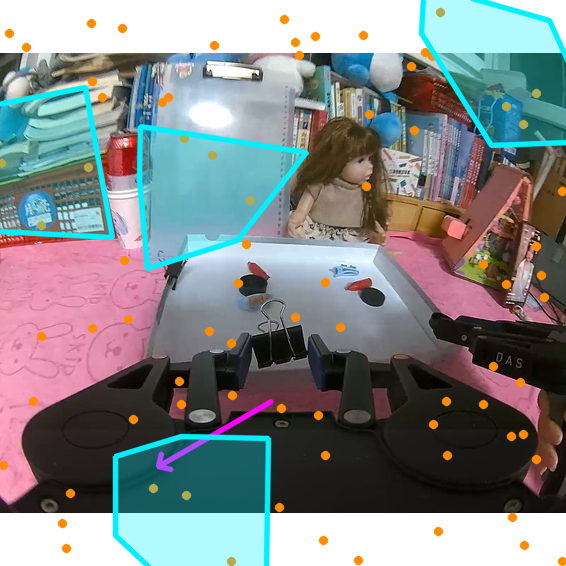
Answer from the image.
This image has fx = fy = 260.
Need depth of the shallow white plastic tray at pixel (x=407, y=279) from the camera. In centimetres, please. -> 33.4
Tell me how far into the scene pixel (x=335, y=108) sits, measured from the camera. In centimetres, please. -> 45.1
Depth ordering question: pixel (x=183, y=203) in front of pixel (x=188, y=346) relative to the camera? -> No.
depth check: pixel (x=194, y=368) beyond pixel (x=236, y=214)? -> No.
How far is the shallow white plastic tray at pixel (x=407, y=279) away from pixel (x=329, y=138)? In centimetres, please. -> 23.7
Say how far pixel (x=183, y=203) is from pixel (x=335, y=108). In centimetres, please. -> 35.5
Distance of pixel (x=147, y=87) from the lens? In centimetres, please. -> 30.0
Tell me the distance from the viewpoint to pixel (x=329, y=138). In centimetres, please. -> 35.9
